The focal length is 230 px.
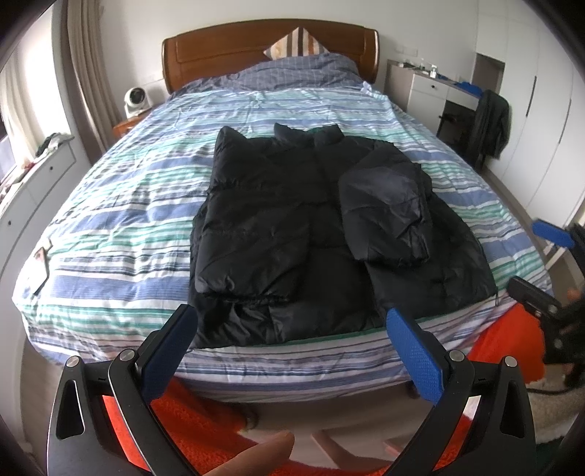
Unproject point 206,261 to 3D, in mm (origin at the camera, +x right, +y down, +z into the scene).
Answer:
(-100, 21, 255)

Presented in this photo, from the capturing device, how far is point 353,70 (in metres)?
1.332

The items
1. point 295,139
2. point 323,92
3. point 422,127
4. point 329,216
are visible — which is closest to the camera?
point 329,216

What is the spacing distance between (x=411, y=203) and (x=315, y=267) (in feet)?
0.586

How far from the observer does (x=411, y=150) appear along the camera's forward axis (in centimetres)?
63.7

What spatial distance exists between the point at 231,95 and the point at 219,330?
4.449ft

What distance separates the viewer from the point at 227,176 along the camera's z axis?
0.349m

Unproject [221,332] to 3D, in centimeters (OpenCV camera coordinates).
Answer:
(-8.2, 10.4, 24.1)

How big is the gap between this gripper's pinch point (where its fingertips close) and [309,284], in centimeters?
14.2

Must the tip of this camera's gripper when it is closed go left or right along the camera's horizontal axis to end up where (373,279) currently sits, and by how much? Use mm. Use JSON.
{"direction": "right", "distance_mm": 111}

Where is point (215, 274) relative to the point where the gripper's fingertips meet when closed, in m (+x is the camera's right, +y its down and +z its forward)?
(-0.083, -0.001, 0.109)

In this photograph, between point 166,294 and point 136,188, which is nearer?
point 166,294

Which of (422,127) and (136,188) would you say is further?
(422,127)

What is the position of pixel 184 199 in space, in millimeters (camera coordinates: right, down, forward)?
(-240, -98, 463)

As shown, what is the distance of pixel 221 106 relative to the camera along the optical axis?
3.212ft

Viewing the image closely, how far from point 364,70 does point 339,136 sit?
152.0cm

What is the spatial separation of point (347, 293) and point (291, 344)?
9.9 centimetres

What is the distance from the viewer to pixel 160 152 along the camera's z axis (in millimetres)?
622

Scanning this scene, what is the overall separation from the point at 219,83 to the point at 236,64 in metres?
0.228

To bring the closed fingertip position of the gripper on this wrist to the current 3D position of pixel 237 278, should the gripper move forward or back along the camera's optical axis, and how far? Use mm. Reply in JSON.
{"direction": "forward", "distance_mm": 107}

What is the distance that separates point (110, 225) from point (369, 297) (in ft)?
1.846

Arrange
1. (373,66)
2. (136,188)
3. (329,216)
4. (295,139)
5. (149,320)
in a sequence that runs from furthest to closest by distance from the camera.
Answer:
(373,66) → (295,139) → (136,188) → (329,216) → (149,320)

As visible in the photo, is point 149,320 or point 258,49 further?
point 258,49

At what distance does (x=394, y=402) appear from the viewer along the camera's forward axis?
24.33 inches

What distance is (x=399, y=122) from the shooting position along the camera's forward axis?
79.6cm

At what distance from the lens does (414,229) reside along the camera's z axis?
0.296m

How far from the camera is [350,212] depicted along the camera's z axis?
34.1 cm
